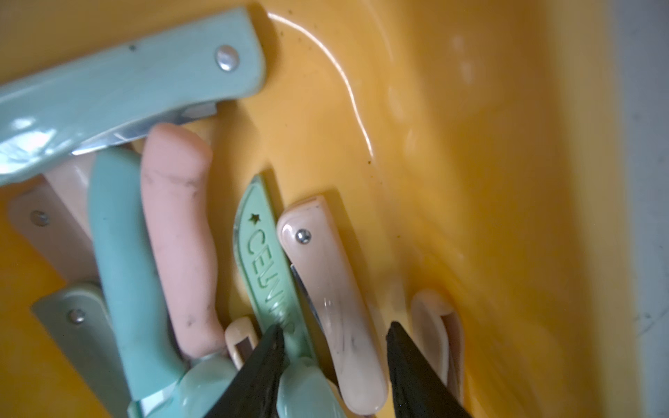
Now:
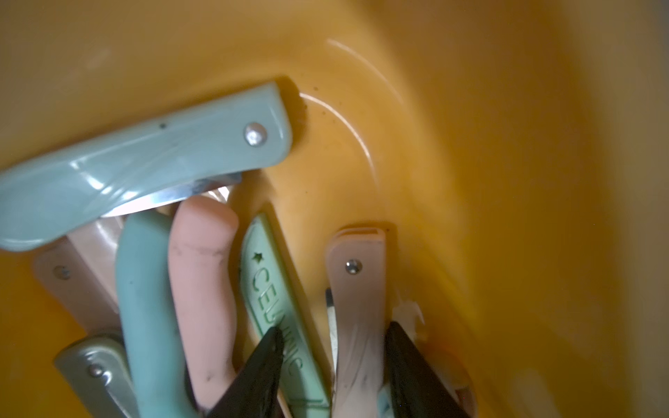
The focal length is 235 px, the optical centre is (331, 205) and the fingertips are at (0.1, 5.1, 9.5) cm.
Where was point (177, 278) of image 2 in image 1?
[150, 210]
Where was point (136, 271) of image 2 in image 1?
[109, 206]
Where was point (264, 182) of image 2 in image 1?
[245, 121]
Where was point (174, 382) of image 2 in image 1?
[155, 326]
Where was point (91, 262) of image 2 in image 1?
[71, 206]
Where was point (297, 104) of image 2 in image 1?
[268, 26]
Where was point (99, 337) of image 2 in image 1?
[79, 283]
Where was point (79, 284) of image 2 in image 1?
[59, 231]
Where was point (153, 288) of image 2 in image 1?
[129, 226]
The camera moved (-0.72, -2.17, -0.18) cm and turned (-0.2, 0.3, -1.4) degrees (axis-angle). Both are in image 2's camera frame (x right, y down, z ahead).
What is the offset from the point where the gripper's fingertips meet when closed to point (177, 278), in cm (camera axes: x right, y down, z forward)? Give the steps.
In image 1: (150, 210)
Lens distortion: small
Without the rotation = (150, 210) rotated by (0.2, -0.3, 1.4) degrees = (148, 205)
Parallax in y = 205 - 278 = -73 px
Pixels from centre = 205 - 205 = 0 px
Depth = (focal length · move down - pixels from centre · move ahead) / parallax = (235 · (-2.17) - 0 · (-0.18)) / (-73) = (-509.95 - 0) / (-73) = -509.95 / (-73) = 7.0 cm
Right of the camera ≈ -4.6 cm
Down from the camera ≈ 2.0 cm
From the fingertips = (right, down, depth) - fingertips = (-4.6, 2.0, 7.0) - (0.1, 5.1, 9.5) = (-4.7, -3.1, -2.5) cm
Between the fingers? no
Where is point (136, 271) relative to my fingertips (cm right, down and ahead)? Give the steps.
In image 1: (109, 206)
Lens distortion: small
Without the rotation = (109, 206) rotated by (0.2, -0.3, 1.4) degrees = (107, 200)
Parallax in y = 200 - 271 = -71 px
Pixels from centre = 200 - 205 = -5 px
Depth = (focal length · move down - pixels from centre · move ahead) / parallax = (235 · (-2.17) - (-5) · (-0.18)) / (-71) = (-509.95 - 0.9) / (-71) = -510.85 / (-71) = 7.2 cm
Right of the camera = (x - centre x) · depth / focal length = (136 - 331) · 7.2 / 235 = -6.0 cm
Down from the camera = (y - centre y) · depth / focal length = (271 - 205) · 7.2 / 235 = 2.0 cm
From the fingertips = (right, down, depth) - fingertips = (-6.0, 2.0, 7.2) - (0.1, 5.1, 9.5) = (-6.1, -3.1, -2.3) cm
Between the fingers? no
